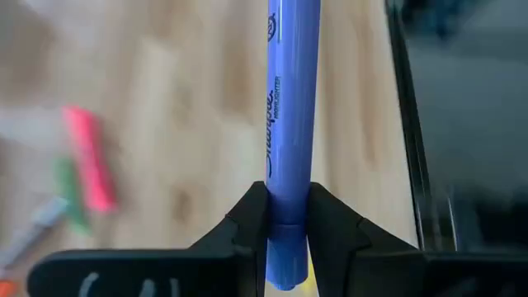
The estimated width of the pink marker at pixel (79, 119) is 2.7 cm.
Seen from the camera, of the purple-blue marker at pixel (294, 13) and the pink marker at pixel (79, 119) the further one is the pink marker.
